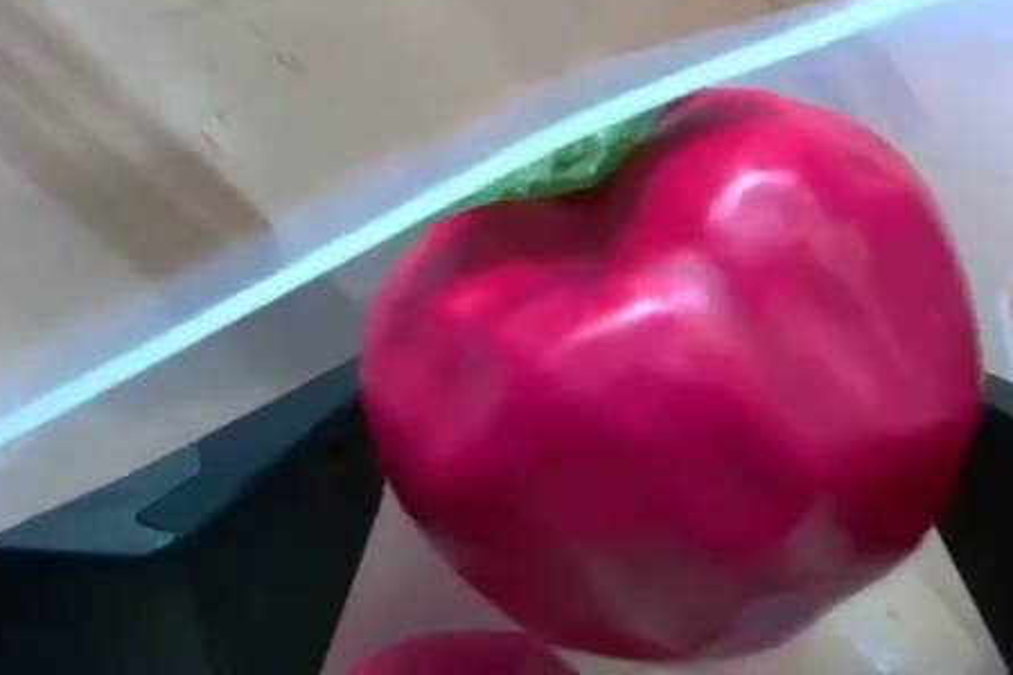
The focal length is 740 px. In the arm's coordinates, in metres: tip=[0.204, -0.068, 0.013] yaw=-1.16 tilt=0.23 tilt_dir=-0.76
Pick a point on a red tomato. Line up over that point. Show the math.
Red tomato: at (666, 360)
Where the gripper would land: (663, 394)
Offset right in the image ≈ -0.012 m
Offset up in the image ≈ 0.020 m
Image right, in the arm's axes = (cos(yaw), sin(yaw)) = (cos(-1.16), sin(-1.16)) = (0.399, -0.917)
Image up, in the arm's axes = (-sin(yaw), cos(yaw)) = (0.917, 0.399)
Move = offset right * image right + offset up * image up = -0.012 * (0.399, -0.917) + 0.020 * (0.917, 0.399) = (0.014, 0.019) m
New position = tip + move = (0.204, -0.068) + (0.014, 0.019) = (0.218, -0.049) m
Distance to move = sqrt(0.014^2 + 0.019^2) = 0.024 m
Lined up already (within 0.02 m)? 0.024 >= 0.02, so no
